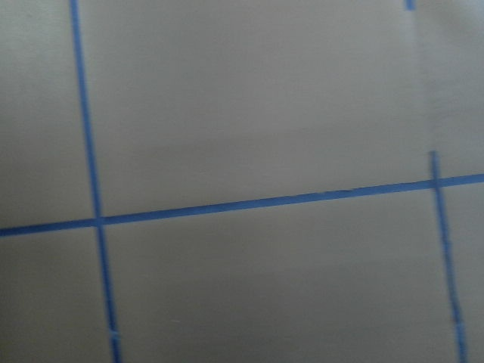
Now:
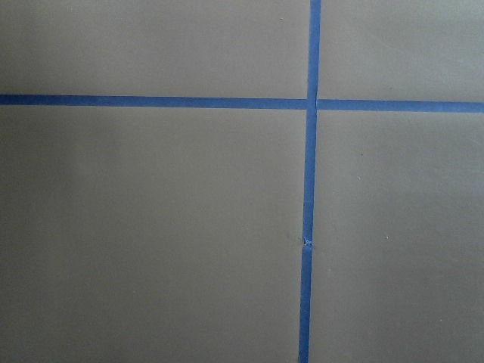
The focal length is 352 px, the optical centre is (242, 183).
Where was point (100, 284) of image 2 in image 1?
out of view
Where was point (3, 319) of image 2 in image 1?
out of view
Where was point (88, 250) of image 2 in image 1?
out of view
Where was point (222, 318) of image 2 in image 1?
out of view
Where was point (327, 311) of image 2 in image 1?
out of view
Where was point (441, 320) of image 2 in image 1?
out of view
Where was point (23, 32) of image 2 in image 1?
out of view
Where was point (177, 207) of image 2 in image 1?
out of view
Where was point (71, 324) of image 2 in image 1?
out of view
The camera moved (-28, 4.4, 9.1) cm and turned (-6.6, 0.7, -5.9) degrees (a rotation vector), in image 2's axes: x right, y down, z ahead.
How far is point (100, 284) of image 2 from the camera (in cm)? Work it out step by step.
Same point in image 1: out of view, so can't triangulate
Depth by eye ≈ 34.9 cm
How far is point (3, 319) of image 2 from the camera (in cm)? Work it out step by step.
Same point in image 1: out of view, so can't triangulate
Depth by eye ≈ 35.3 cm
